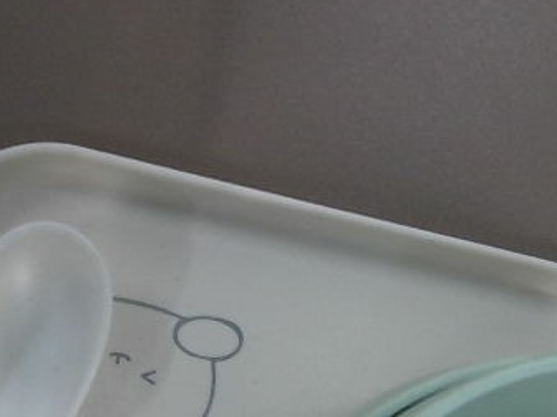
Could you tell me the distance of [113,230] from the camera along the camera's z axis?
0.678 ft

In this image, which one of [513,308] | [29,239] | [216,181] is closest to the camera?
[29,239]

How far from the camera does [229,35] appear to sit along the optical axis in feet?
0.726

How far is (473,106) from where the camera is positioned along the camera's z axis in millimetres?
236

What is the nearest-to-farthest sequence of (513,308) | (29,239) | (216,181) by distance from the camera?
1. (29,239)
2. (216,181)
3. (513,308)

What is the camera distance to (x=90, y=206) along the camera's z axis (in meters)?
0.205

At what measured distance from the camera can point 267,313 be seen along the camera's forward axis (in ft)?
0.704

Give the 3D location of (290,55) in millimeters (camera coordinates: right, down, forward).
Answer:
(3, -43, 225)

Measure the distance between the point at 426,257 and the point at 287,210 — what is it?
0.142 ft

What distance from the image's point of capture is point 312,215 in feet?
0.705

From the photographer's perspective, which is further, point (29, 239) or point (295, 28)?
point (295, 28)

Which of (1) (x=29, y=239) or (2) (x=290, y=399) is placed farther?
(2) (x=290, y=399)

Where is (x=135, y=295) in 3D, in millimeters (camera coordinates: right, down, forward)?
(-39, 24, 207)

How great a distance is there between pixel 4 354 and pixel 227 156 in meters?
0.081

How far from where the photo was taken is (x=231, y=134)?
219 mm

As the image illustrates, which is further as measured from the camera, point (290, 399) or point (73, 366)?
point (290, 399)

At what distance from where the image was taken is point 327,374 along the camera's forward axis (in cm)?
21.7

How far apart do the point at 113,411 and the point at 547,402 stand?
110 mm

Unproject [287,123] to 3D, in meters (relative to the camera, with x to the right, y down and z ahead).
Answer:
(0.002, -0.024, 0.223)

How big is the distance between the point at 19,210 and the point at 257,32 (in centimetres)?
8.3

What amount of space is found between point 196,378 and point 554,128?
0.130 m

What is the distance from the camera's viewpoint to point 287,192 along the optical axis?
22.2 cm

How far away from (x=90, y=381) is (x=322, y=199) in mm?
83
